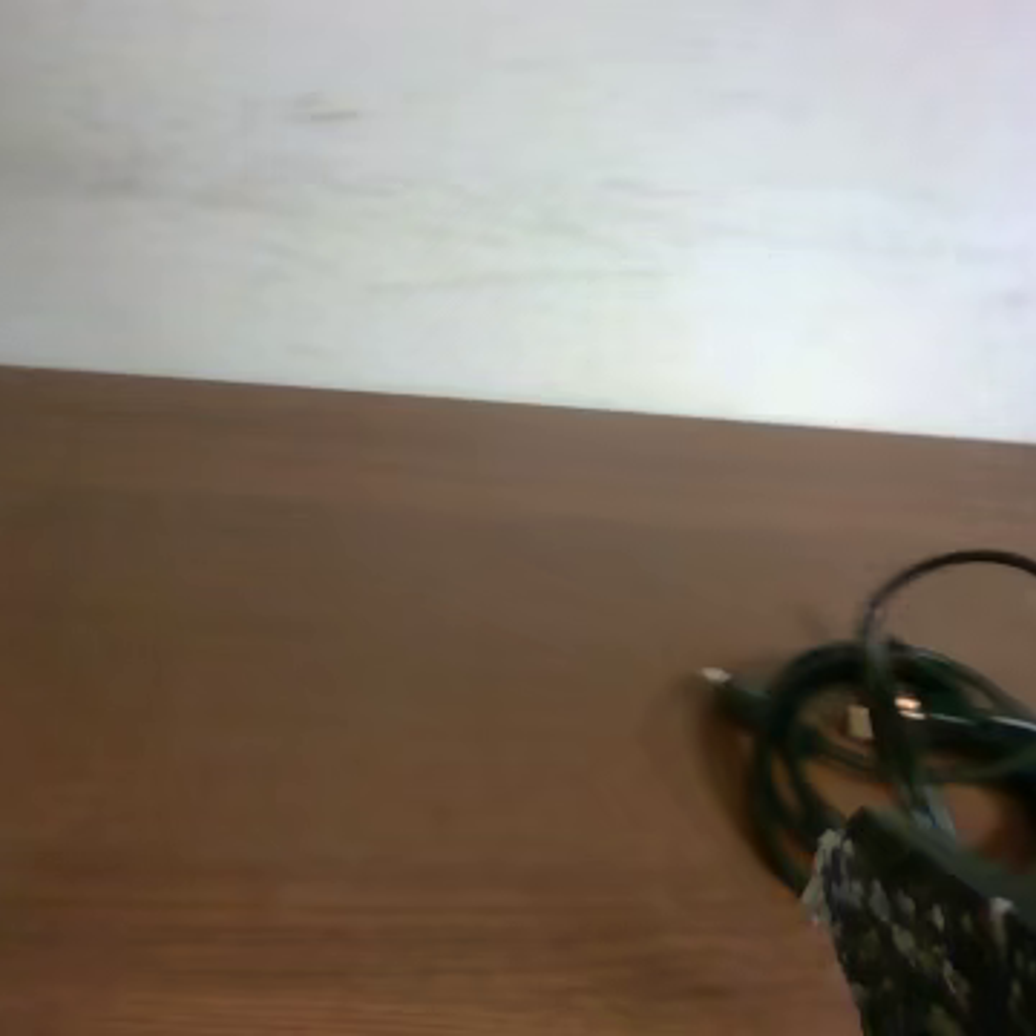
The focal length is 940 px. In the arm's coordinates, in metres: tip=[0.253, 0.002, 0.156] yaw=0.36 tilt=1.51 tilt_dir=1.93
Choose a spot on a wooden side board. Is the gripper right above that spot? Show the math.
Wooden side board: at (260, 637)
Where the gripper would land: below the picture
Error right in the picture ≈ -0.049 m
Error up in the picture ≈ 0.250 m
Picture right, in the arm's axes = (cos(yaw), sin(yaw)) = (cos(0.36), sin(0.36)) = (0.936, 0.352)
Picture up, in the arm's axes = (-sin(yaw), cos(yaw)) = (-0.352, 0.936)
Move = error right × picture right + error up × picture up = -0.049 × (0.936, 0.352) + 0.250 × (-0.352, 0.936) = (-0.134, 0.217) m
New position = tip + move = (0.253, 0.002) + (-0.134, 0.217) = (0.119, 0.219) m
Length of the move = √((-0.134)² + 0.217²) = 0.255 m
Lined up (within 0.02 m)? 0.255 ≥ 0.02, so no
